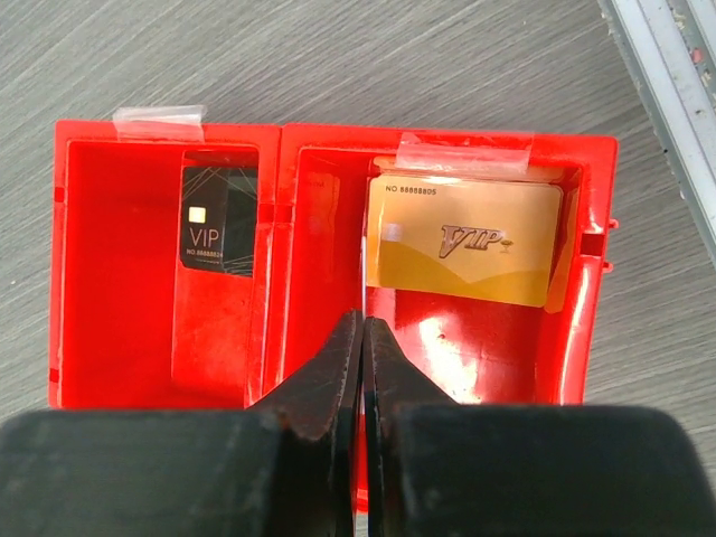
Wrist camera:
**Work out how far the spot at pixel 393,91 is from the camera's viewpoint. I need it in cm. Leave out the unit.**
25.5

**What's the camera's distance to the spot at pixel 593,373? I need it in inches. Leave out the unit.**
9.0

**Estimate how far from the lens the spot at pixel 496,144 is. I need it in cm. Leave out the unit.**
16.5

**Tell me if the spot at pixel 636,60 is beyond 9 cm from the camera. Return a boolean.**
true

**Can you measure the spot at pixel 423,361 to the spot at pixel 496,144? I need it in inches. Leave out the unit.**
4.9

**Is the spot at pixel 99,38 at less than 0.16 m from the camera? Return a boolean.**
false

